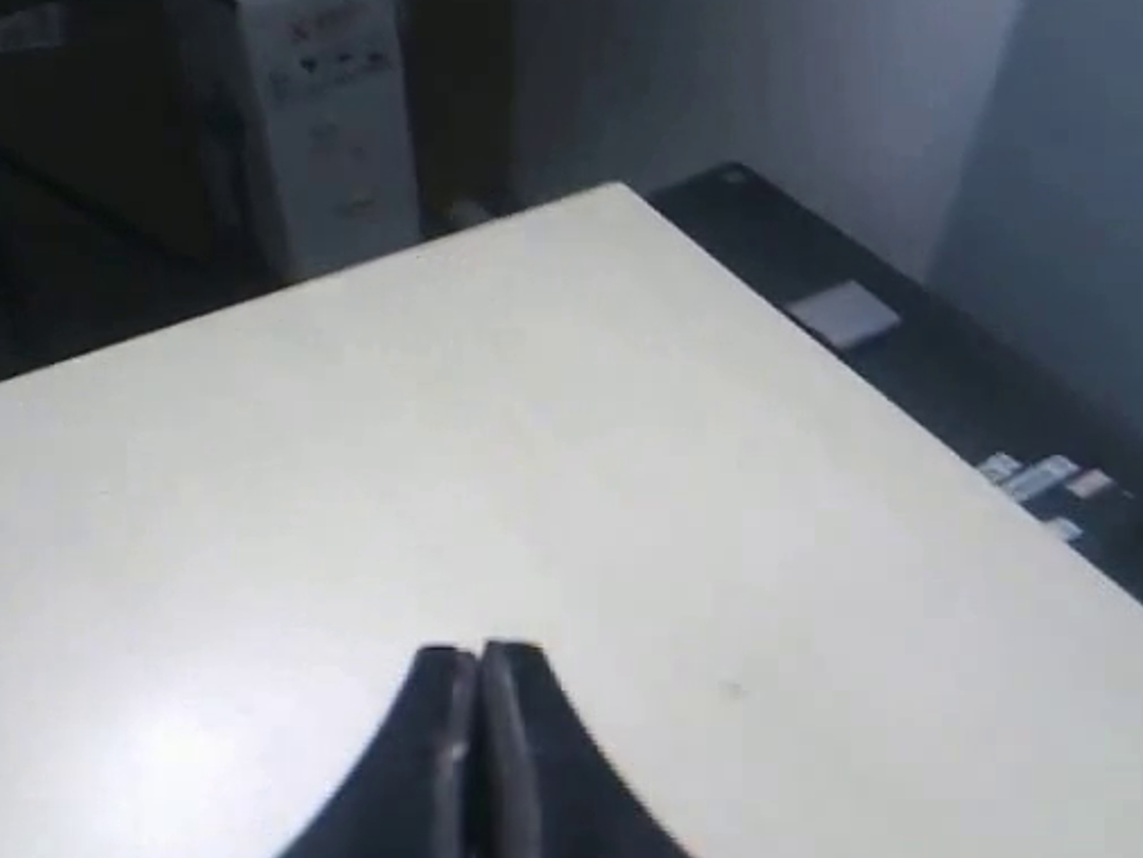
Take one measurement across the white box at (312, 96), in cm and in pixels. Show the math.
Actual size ≈ 21.9 cm
Opposite edges: (249, 106), (404, 82)
Size in pixels = √((404 - 249)² + (106 - 82)²) = 157 px
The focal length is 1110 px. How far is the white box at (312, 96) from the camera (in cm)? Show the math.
Depth = focal length × actual size / size in pixels = 1110 × 21.9 / 157 = 154.8 cm
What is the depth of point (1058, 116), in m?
0.881
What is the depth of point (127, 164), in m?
1.820
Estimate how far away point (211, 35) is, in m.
1.522
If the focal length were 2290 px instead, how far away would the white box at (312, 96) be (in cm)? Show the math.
Depth = focal length × actual size / size in pixels = 2290 × 21.9 / 157 = 319.4 cm
